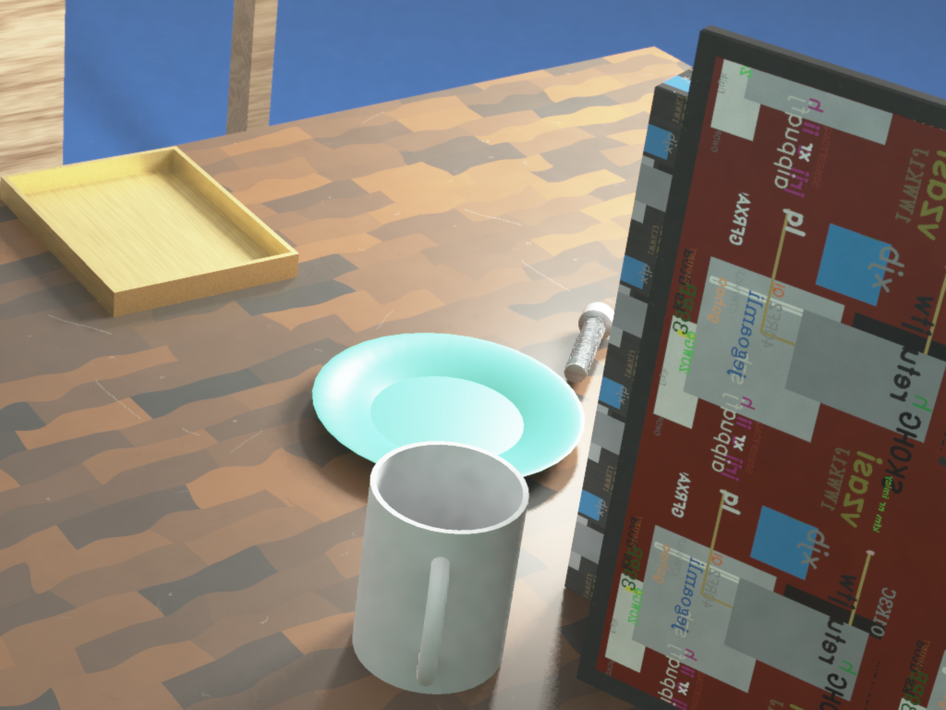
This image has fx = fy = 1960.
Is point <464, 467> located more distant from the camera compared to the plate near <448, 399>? No.
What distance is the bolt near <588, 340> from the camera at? Roughly 136 centimetres.
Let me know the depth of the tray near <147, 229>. Roughly 145 centimetres.
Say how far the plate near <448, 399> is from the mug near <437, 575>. Roughly 32 centimetres.
